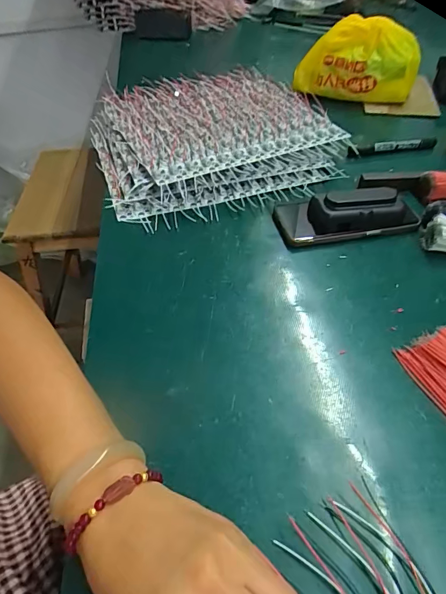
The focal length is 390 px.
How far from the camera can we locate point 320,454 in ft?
0.958

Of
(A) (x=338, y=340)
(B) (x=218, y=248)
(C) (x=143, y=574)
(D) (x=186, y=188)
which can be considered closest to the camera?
(C) (x=143, y=574)

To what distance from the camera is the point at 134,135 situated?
0.541 meters

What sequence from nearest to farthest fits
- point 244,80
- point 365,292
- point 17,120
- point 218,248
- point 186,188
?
point 365,292 < point 218,248 < point 186,188 < point 244,80 < point 17,120

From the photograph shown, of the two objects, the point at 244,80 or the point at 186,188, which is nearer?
the point at 186,188

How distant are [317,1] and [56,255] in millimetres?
1058

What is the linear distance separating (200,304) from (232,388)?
0.317ft

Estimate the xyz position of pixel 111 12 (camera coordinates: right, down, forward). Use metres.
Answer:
(-0.271, -0.692, 0.954)

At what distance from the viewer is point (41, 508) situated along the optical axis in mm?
393

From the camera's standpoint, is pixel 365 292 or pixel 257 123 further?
pixel 257 123

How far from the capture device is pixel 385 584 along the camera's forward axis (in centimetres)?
24.0

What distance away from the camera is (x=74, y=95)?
118.8 centimetres

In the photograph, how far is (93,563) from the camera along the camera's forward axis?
20.7cm

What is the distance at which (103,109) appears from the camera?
63.3 cm

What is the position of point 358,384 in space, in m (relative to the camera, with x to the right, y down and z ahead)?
(0.115, 0.075, 0.335)

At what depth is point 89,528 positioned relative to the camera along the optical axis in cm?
21.5

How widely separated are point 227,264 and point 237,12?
880mm

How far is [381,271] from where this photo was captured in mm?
420

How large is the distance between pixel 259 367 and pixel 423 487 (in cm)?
14.8

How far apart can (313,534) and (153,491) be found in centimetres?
11.0

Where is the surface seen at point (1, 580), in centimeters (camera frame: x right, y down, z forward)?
(-18.6, 23.9, 33.1)

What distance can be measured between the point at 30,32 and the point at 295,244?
3.730 ft

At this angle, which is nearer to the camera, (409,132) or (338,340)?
(338,340)
